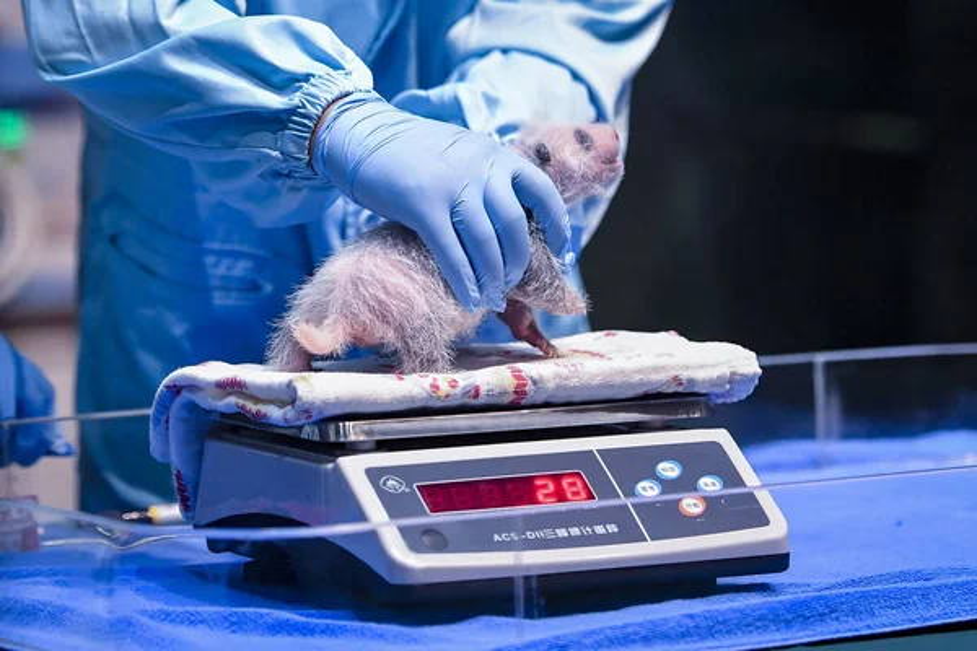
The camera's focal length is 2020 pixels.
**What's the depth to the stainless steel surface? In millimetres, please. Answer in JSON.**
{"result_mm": 1099}

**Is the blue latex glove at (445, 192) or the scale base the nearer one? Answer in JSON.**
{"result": "scale base"}

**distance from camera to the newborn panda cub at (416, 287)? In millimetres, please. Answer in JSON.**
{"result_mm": 1170}

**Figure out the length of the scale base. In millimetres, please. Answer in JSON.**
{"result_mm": 294}

